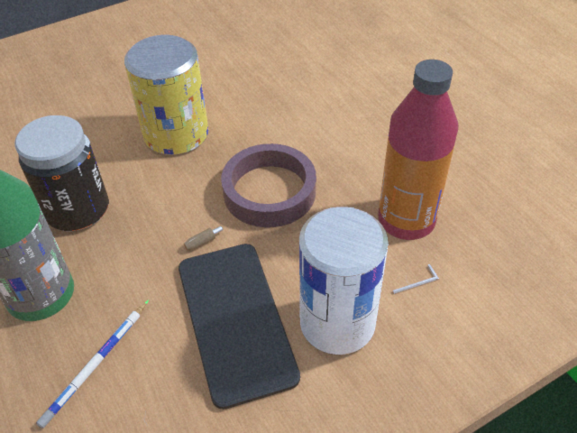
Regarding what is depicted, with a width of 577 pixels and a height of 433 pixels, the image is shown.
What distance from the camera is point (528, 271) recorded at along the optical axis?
1.985 ft

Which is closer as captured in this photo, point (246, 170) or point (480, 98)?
point (246, 170)

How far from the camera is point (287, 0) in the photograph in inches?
36.22

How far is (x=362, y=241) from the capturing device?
1.563 feet

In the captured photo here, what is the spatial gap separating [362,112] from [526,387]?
363 mm

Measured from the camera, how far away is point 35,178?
1.922ft

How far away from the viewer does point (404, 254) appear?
62.0 centimetres

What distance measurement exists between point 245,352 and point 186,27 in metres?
0.51

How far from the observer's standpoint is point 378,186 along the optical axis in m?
0.68

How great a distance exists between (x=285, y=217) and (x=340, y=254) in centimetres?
17.7

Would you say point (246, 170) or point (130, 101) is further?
point (130, 101)

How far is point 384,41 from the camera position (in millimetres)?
849

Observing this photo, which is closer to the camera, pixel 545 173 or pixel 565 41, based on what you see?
pixel 545 173

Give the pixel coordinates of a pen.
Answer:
[89, 367]

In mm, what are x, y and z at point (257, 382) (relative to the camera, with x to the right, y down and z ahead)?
(-25, 135, 527)

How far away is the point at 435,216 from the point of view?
24.44 inches

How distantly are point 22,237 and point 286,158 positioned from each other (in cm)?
28.4

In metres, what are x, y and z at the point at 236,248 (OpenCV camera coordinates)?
(-0.050, 0.031, 0.619)
